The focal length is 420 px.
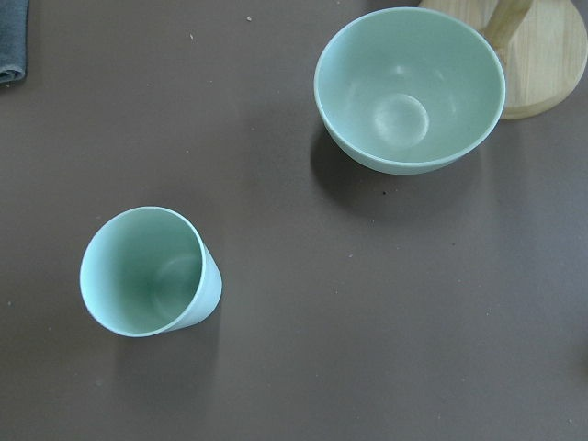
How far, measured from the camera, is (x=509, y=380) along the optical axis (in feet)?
0.961

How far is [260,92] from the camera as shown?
37.9cm

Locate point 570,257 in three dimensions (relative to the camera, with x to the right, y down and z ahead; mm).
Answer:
(205, 29, 315)

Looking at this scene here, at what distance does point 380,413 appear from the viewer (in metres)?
0.292

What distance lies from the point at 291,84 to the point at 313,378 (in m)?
0.246

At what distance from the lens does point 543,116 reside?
352 mm

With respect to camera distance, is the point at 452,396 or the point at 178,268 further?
the point at 178,268

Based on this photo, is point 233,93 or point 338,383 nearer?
point 338,383

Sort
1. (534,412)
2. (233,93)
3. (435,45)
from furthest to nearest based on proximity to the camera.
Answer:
(233,93), (435,45), (534,412)

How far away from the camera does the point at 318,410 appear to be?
296mm

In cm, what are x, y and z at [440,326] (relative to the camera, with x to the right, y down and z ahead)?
(10.5, 7.8, 30.7)

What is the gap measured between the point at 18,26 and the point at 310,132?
30.7 centimetres

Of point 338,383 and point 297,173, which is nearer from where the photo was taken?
point 338,383

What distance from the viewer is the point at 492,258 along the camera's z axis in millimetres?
319

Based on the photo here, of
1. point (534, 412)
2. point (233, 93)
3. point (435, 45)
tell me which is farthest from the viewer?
point (233, 93)

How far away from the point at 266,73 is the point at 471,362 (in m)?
0.289

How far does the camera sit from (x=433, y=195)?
1.108 feet

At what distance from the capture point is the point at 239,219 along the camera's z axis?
0.344m

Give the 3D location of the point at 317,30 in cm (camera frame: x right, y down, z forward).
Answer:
(2.1, -17.5, 39.4)

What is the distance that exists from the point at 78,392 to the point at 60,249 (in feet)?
0.373

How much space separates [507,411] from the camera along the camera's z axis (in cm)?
28.7

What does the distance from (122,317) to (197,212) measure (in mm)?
108

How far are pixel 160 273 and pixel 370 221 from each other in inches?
6.68
